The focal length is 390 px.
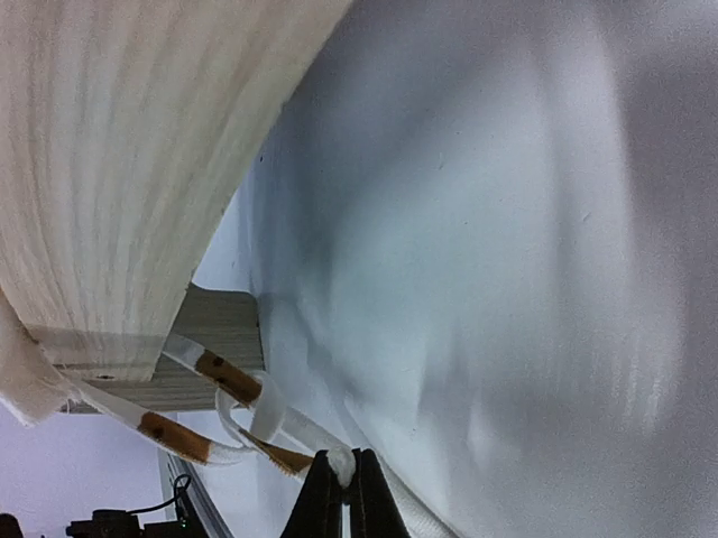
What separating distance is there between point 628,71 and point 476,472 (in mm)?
117

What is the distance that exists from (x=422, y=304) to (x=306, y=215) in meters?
0.096

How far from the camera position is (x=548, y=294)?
3.46 inches

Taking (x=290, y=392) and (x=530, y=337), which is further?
(x=290, y=392)

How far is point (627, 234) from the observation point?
0.071m

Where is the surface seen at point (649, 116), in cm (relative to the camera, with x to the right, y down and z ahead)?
(6.8, -3.5, 6.5)

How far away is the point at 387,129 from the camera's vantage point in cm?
14.6

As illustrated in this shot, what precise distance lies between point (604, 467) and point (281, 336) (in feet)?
0.586

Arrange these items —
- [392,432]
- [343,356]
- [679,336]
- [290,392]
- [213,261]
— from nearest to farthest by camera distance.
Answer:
[679,336] → [392,432] → [343,356] → [290,392] → [213,261]

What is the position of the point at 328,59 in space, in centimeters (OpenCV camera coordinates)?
(-1.3, -11.7, 19.4)

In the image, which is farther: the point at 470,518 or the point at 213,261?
the point at 213,261

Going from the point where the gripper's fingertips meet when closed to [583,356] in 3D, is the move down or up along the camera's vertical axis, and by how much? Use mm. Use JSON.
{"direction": "up", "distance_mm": 32}

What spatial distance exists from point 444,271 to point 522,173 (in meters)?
0.039

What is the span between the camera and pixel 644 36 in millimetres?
62

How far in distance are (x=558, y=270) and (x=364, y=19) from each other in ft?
0.509

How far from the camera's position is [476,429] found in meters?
0.102

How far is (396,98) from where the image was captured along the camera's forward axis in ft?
0.469

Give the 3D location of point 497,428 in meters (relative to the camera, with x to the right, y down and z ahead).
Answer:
(0.041, 0.044, 0.096)

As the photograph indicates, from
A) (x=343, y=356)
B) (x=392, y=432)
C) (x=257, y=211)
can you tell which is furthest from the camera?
(x=257, y=211)

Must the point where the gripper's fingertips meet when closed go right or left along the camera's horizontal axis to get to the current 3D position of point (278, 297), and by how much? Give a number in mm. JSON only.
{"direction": "left", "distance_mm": 41}

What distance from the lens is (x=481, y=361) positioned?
0.103 meters

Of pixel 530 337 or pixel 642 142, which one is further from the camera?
pixel 530 337

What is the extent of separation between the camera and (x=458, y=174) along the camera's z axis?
115 mm

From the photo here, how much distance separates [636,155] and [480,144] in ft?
0.160

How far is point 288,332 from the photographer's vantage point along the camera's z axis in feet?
0.684

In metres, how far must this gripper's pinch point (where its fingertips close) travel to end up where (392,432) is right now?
0.043

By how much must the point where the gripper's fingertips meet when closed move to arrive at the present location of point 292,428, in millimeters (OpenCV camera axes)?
(-23, 13, 55)
